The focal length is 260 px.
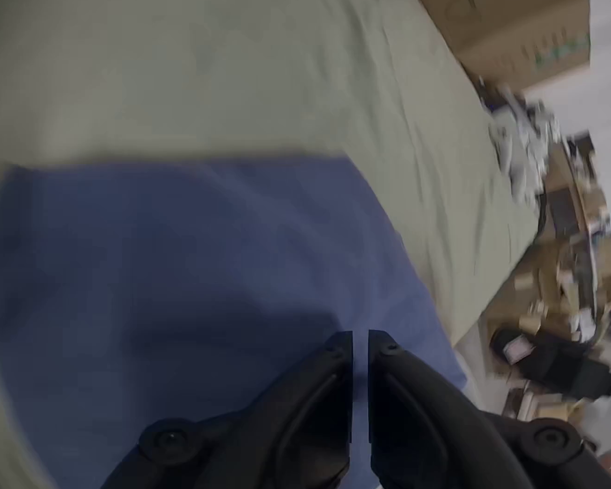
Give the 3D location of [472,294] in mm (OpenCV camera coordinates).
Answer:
(194, 63, 266)

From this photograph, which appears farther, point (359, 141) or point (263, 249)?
point (359, 141)

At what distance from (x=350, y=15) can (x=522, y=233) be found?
24.43 inches

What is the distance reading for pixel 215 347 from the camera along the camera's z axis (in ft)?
0.39

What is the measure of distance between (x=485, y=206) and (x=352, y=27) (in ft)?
1.08

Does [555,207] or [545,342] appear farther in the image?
[555,207]

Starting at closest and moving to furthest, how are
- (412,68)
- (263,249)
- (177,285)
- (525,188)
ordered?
(177,285), (263,249), (412,68), (525,188)

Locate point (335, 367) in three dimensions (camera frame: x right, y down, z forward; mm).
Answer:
(9, 42, 83)

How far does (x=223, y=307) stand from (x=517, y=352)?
218 millimetres

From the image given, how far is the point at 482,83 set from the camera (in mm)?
663

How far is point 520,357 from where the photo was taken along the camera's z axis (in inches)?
5.99

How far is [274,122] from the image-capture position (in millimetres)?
156

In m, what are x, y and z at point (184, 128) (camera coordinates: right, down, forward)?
(-0.066, -0.058, 0.123)

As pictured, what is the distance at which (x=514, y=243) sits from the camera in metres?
0.44

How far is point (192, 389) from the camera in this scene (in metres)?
0.11

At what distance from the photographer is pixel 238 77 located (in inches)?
5.70

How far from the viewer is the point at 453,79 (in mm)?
425

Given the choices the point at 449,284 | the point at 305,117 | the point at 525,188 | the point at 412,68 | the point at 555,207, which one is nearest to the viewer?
the point at 305,117

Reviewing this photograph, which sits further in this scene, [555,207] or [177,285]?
[555,207]

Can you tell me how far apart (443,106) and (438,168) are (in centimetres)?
15.6

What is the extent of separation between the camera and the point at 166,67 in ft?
0.39

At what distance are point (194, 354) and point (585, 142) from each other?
3227 mm

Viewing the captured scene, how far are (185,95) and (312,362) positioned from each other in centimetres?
14.5
